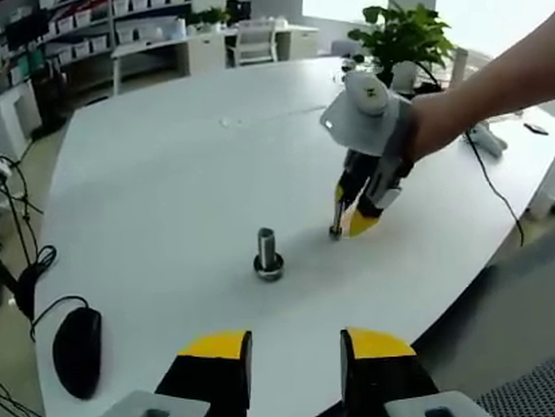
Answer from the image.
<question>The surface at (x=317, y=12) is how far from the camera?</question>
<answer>Roughly 3.230 metres.</answer>
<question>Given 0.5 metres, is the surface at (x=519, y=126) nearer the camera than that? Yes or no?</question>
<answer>no</answer>
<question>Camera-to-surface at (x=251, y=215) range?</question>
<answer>Its depth is about 0.426 metres.</answer>
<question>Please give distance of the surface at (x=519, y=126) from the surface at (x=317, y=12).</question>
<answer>About 3.392 metres.</answer>
